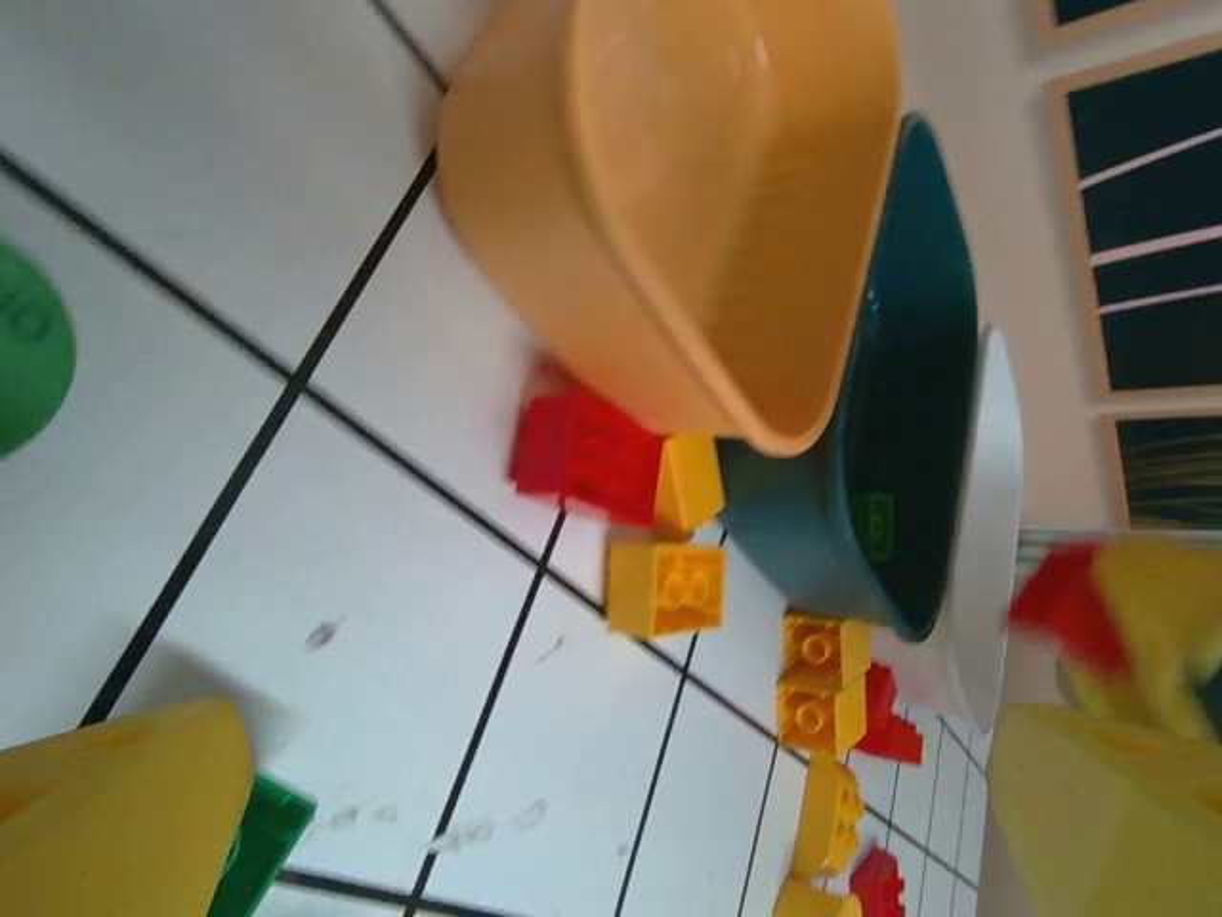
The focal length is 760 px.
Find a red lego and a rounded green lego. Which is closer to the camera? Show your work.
Red lego: pixel (583, 453), depth ≈ 22.9 cm
Rounded green lego: pixel (35, 329), depth ≈ 11.3 cm
Compare the depths: 11.3 < 22.9
Answer: rounded green lego
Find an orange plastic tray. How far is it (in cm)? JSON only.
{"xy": [663, 170], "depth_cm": 30.0}
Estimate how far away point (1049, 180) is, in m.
0.50
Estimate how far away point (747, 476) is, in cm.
30.3
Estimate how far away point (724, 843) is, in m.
0.33
